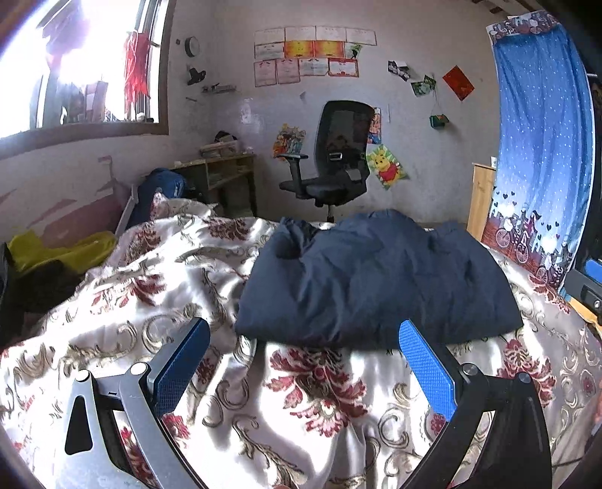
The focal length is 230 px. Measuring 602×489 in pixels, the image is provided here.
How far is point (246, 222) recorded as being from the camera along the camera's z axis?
0.726 metres

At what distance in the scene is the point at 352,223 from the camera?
432 mm

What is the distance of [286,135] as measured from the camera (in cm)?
185.2

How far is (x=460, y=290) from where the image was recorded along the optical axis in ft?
0.986

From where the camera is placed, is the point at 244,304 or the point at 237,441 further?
the point at 244,304

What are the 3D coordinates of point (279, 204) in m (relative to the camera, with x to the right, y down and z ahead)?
(-0.213, -0.458, 2.125)

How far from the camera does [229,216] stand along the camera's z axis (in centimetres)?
164.0

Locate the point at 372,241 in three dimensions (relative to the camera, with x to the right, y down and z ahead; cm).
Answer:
(11.7, -2.0, 37.7)

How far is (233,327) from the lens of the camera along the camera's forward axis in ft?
1.018

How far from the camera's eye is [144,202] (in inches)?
32.09

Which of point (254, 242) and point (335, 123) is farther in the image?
point (335, 123)

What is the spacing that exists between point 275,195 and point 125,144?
144.4 cm

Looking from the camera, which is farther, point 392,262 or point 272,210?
point 272,210

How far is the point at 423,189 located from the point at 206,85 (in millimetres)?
2241

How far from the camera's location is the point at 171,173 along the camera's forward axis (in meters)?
0.868

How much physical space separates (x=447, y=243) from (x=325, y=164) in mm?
868

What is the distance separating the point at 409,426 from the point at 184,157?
1.740 m
